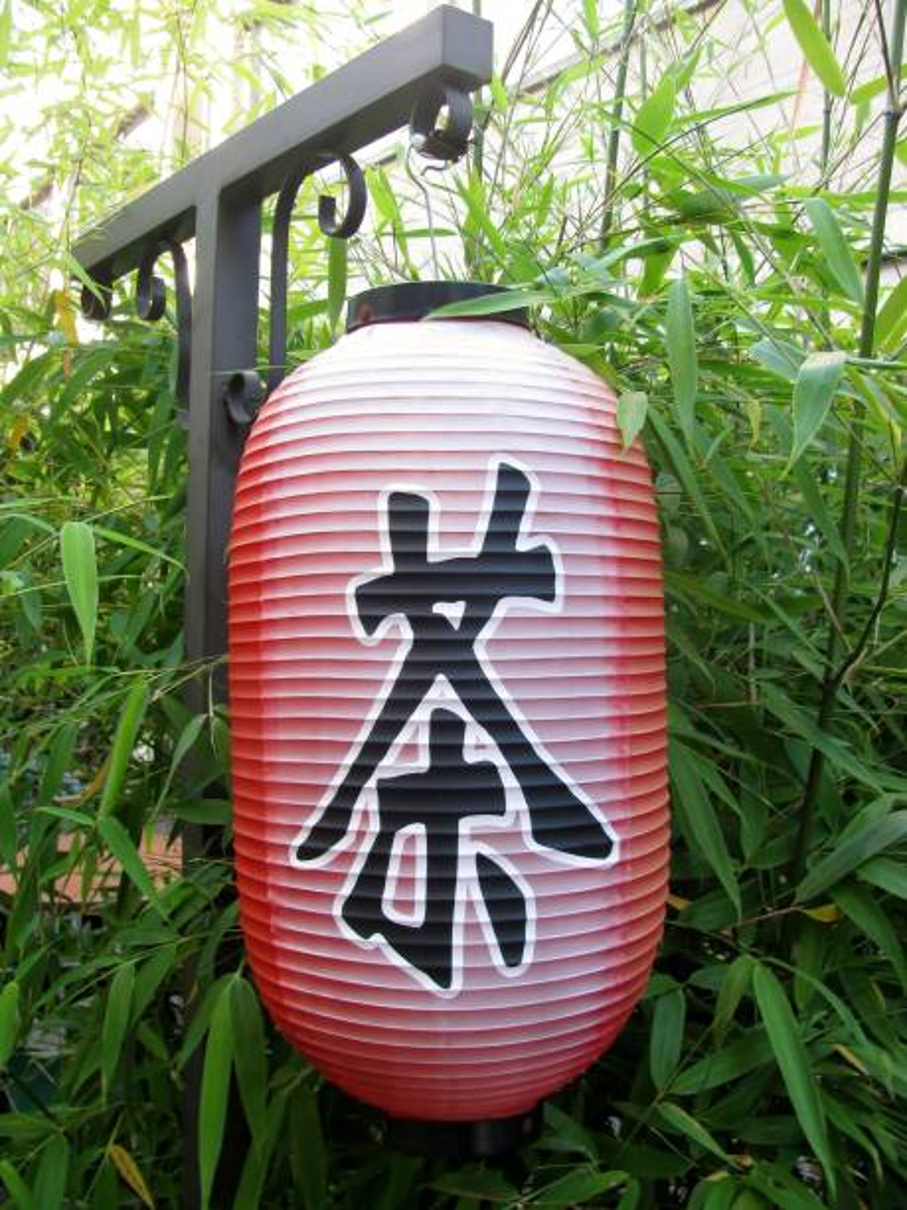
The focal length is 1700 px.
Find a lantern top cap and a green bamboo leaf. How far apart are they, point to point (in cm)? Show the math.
Lantern top cap: at (423, 303), depth ≈ 101.9 cm
Green bamboo leaf: at (793, 1064), depth ≈ 100.2 cm
Offset in the image plane ≈ 50.1 cm
Depth offset = 101.9 - 100.2 = 1.7 cm
Distance = sqrt(offset in the image plane^2 + depth offset^2) = sqrt(50.1^2 + 1.7^2) = 50.1 cm
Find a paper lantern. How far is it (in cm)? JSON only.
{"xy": [449, 712], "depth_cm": 91.4}
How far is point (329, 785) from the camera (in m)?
0.939
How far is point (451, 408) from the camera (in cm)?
94.0
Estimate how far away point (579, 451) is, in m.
0.956
